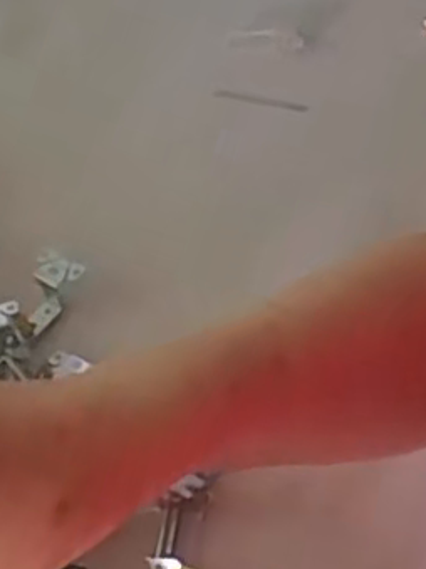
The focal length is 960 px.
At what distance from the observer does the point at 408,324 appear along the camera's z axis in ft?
1.290

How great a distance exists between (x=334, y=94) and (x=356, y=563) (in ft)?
0.970

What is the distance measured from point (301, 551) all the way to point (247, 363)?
175 millimetres

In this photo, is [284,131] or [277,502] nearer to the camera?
[277,502]

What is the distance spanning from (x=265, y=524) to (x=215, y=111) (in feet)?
0.913

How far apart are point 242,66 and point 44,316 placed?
0.698ft

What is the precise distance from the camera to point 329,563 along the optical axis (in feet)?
1.560

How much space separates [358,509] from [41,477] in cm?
24.9

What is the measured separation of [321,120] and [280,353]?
0.295 metres

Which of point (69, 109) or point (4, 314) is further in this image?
point (69, 109)

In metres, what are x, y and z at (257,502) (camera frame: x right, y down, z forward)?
(0.022, 0.108, 0.483)

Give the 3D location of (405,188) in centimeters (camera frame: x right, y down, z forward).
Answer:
(12.9, -6.4, 64.0)

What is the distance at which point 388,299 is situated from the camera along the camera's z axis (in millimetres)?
391

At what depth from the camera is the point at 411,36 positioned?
25.08 inches

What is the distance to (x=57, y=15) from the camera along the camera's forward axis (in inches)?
26.40

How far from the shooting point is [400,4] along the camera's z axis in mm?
651

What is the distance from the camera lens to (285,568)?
475 mm

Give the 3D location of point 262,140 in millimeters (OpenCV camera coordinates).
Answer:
(33, -96, 634)

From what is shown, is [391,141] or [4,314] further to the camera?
[391,141]

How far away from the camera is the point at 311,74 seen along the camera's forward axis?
2.043 feet

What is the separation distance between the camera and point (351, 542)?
478 mm
